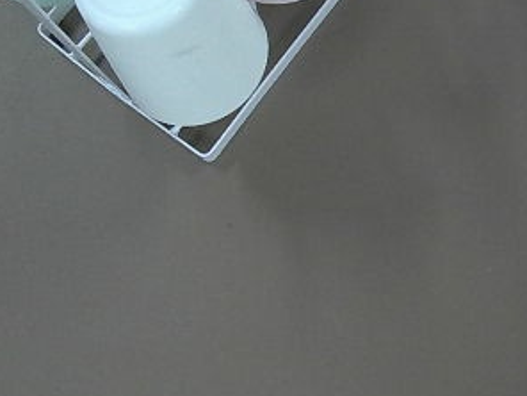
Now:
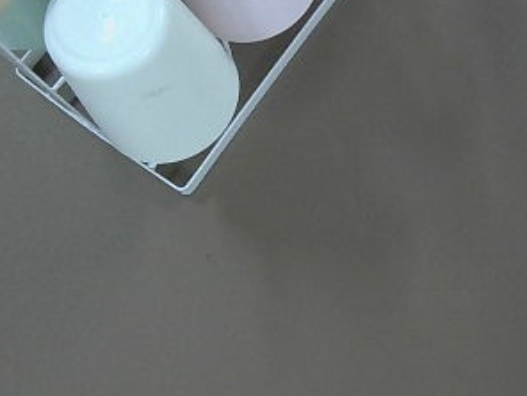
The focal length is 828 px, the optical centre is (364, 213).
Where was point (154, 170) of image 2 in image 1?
[176, 134]
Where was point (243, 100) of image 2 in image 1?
[270, 64]
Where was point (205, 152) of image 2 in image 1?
[230, 117]
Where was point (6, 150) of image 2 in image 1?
[27, 110]
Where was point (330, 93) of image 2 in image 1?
[358, 61]
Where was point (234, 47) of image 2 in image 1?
[262, 8]
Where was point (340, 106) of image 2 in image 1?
[368, 74]
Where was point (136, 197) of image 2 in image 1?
[157, 162]
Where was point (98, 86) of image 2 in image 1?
[126, 43]
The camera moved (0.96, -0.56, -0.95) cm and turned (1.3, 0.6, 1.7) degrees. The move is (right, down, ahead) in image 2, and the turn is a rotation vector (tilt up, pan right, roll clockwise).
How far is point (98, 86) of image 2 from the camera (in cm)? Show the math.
In image 1: (126, 43)
Lens distortion: small
Without the rotation = (126, 43) rotated by (-1.3, -0.6, -1.7) degrees = (113, 69)
Parallax in y = 69 - 86 = -17 px
Pixels from centre = 69 - 213 = -144 px
Depth = (focal length × move down - pixels from centre × move ahead) / parallax = (828 × (-0.56) - (-144) × (-0.95)) / (-17) = (-463.68 - 136.8) / (-17) = -600.48 / (-17) = 35.3 cm
